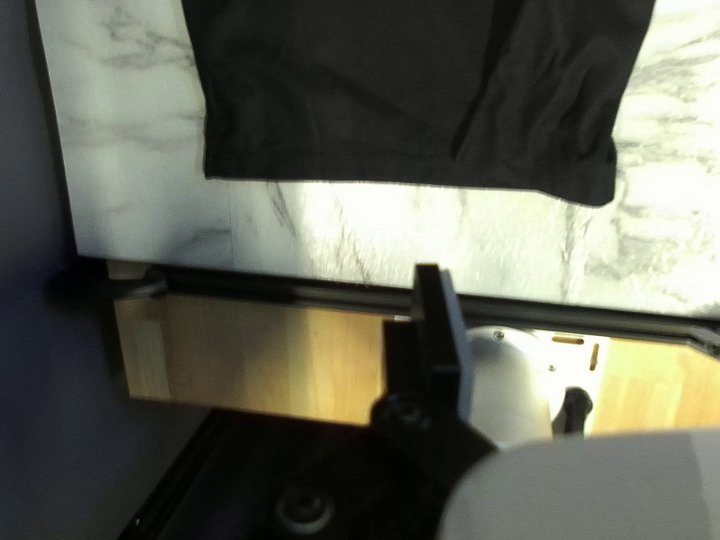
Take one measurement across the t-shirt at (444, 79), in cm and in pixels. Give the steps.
Real size ≈ 32.8 cm
Edges: (201, 79), (627, 79)
Size in the image = 627 - 201 = 426 px
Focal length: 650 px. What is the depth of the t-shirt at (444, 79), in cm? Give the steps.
Depth = focal length × real size / size in the image = 650 × 32.8 / 426 = 50.0 cm
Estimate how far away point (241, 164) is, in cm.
55.3
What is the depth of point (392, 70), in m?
0.499
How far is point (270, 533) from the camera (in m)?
0.089
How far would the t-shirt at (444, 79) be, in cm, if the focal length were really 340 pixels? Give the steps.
Depth = focal length × real size / size in the image = 340 × 32.8 / 426 = 26.2 cm
